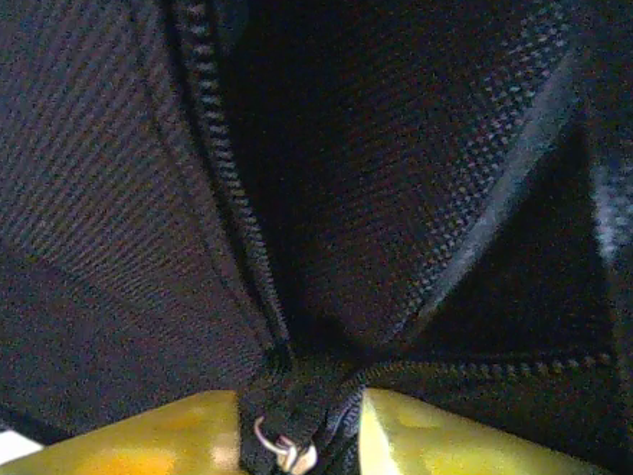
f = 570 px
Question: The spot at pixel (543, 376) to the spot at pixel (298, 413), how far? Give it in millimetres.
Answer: 47 mm.

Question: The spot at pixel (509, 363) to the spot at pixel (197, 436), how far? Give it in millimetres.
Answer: 45 mm.

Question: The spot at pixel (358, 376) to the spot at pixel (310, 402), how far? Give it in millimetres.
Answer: 13 mm.

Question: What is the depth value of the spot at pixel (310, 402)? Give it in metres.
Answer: 0.107 m.

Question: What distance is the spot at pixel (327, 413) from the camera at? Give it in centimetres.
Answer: 10.6 cm.

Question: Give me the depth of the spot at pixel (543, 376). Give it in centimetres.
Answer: 8.1 cm.

